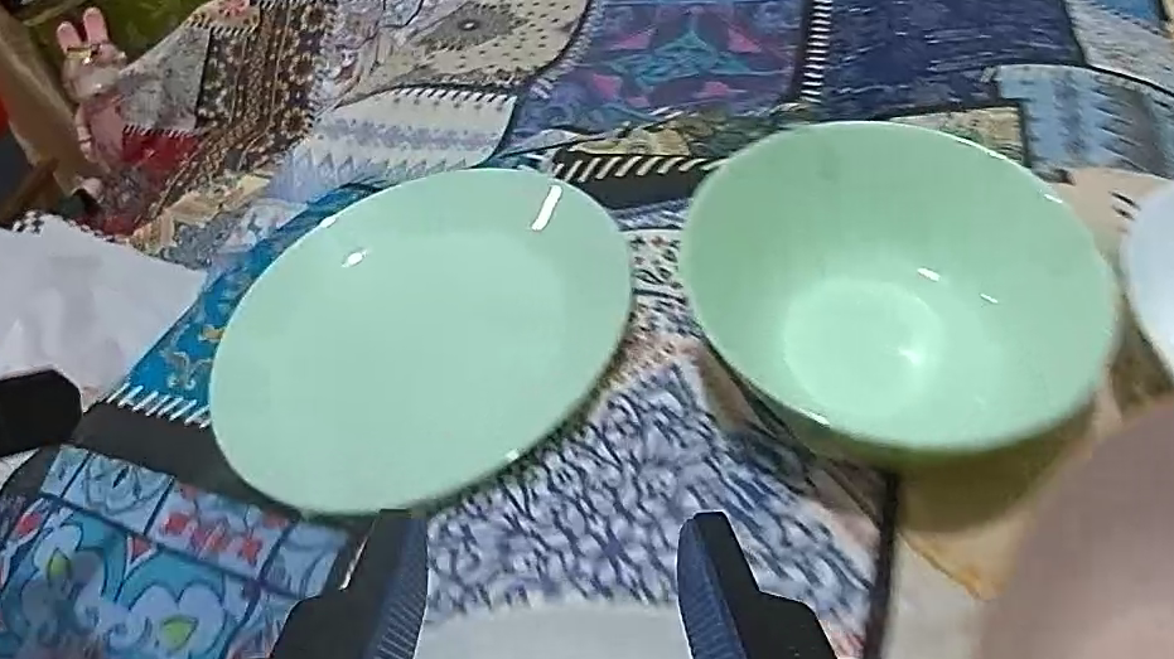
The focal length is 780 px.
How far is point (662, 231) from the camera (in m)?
0.314
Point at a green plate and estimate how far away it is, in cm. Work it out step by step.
Position in the image: (444, 321)
Edges: (219, 444), (622, 236)
Size in pixels = √((622 − 219)² + (444 − 236)²) = 454 px
Real size ≈ 18.3 cm
Distance = focal length × real size ÷ size in pixels = 780 × 18.3 ÷ 454 = 31.4 cm
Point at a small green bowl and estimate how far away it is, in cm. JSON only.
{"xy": [899, 287], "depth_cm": 27.1}
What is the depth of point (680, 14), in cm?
61.9
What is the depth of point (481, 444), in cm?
26.6
